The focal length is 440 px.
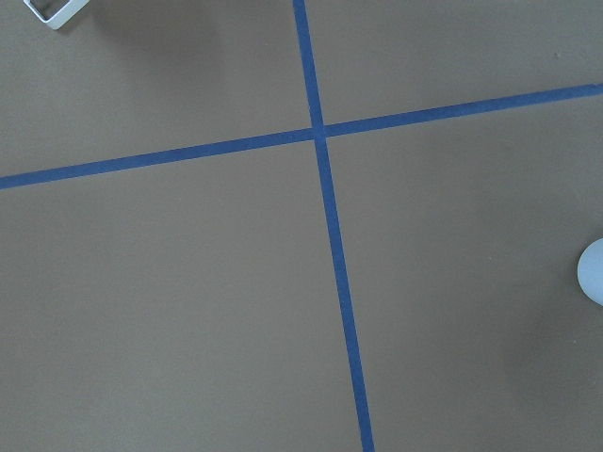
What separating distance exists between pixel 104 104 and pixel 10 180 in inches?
4.01

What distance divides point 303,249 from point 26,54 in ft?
0.93

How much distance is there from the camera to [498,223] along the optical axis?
1.203 feet

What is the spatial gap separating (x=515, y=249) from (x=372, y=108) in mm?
168

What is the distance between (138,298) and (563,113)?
38.9 centimetres

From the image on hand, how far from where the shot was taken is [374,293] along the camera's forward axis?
36.9 centimetres

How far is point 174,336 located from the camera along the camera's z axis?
37.0cm

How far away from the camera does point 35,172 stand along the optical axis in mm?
368

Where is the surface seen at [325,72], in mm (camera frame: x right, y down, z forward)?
(19, -130, 364)

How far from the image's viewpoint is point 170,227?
1.208 feet

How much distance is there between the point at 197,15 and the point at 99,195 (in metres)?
0.17

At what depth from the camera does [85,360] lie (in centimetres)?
37.1

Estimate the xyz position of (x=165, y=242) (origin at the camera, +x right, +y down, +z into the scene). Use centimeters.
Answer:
(-11.5, 1.2, 36.9)

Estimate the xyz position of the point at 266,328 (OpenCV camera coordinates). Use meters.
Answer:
(-0.030, 0.084, 0.370)

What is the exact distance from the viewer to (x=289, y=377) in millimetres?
371

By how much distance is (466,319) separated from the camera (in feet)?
1.21

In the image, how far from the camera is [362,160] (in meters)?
0.37

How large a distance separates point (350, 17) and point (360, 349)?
0.28 metres
